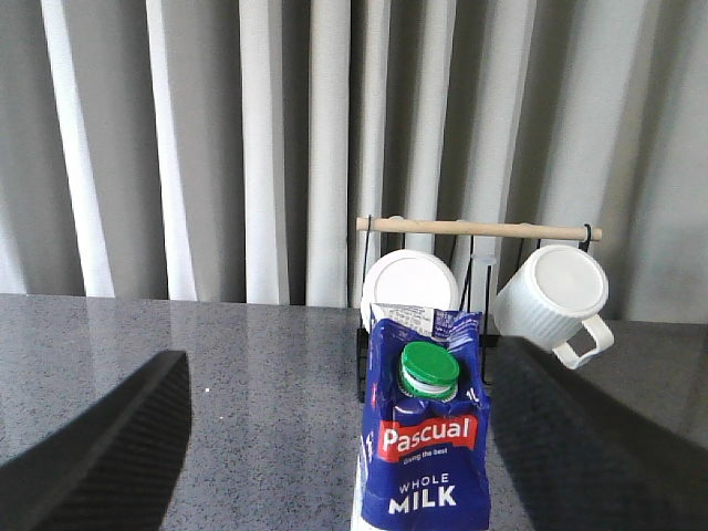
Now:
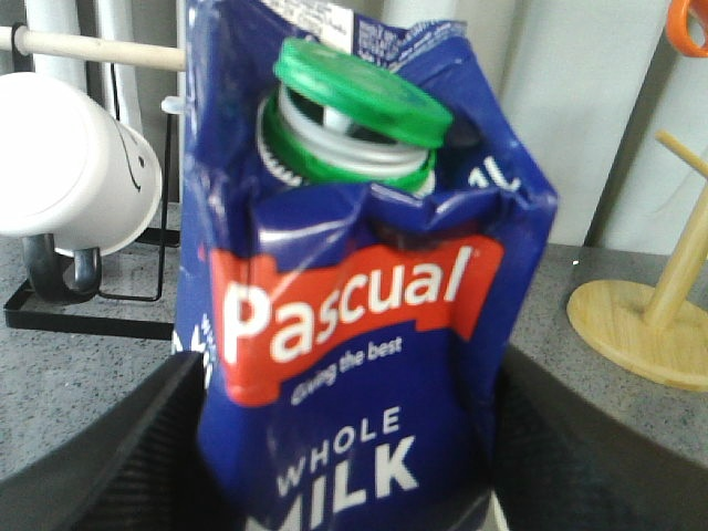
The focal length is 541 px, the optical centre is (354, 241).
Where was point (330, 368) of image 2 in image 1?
moved
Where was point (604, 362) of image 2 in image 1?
out of view
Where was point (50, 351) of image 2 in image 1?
hidden
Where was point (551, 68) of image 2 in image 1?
[676, 200]
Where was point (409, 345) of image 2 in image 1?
moved
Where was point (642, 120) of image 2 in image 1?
out of view
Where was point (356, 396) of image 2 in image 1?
moved
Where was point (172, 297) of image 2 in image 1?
hidden
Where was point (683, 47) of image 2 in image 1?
out of view
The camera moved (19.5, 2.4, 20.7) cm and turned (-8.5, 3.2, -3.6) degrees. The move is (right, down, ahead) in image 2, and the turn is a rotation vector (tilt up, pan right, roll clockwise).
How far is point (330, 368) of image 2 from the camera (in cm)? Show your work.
Same point in image 1: it moved, so can't triangulate
Depth by eye ≈ 7.8 cm
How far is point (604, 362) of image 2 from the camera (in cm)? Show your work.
Same point in image 1: out of view, so can't triangulate
Depth by eye ≈ 41.6 cm
